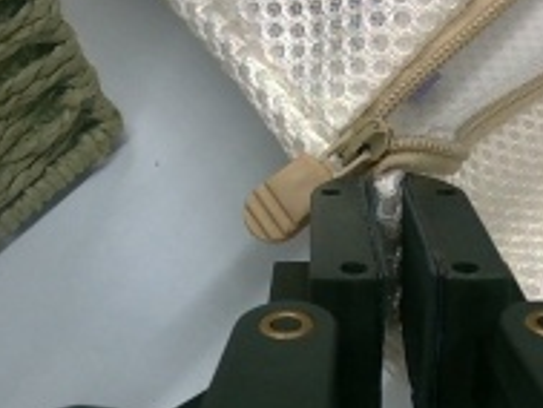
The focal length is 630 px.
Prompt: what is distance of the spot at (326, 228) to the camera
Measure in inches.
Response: 3.4 inches

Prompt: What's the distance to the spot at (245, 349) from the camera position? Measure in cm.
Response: 6.3 centimetres

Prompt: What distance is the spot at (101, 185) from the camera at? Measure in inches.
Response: 6.2 inches

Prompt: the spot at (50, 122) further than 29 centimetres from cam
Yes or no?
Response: no

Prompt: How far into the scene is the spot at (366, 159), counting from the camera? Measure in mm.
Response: 113 millimetres

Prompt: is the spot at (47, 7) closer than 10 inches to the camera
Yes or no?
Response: yes

